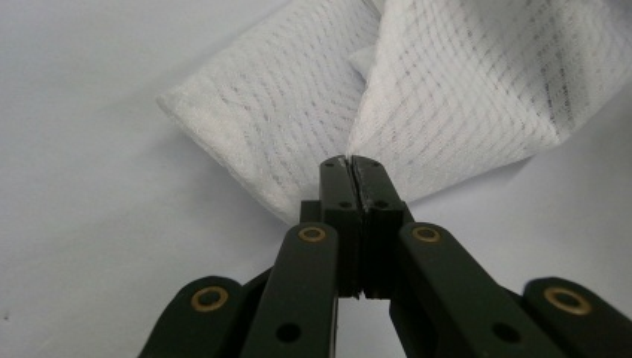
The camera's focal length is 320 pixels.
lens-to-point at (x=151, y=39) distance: 121 mm
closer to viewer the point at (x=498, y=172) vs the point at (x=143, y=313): The point at (x=143, y=313)
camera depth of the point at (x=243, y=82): 112 mm
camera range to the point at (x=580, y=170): 188 mm
